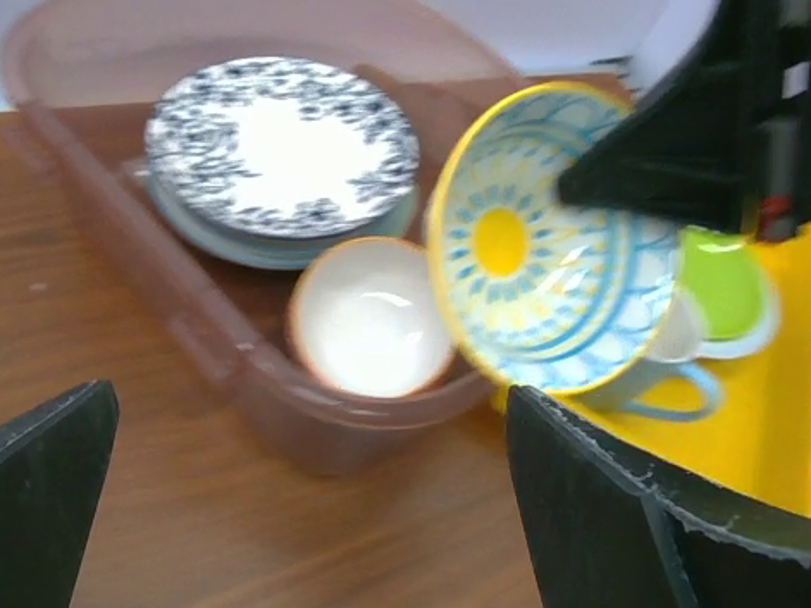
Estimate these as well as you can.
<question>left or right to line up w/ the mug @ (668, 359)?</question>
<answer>Right.</answer>
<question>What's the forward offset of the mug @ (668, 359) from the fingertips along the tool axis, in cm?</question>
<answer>Approx. 19 cm.</answer>
